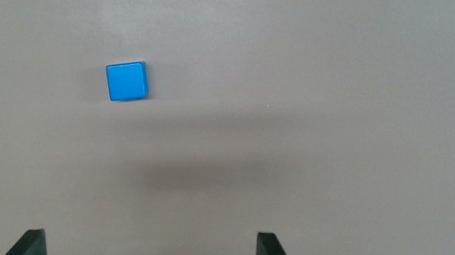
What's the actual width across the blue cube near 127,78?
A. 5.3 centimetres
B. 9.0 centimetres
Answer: A
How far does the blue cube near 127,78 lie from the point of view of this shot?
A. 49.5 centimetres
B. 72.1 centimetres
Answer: A
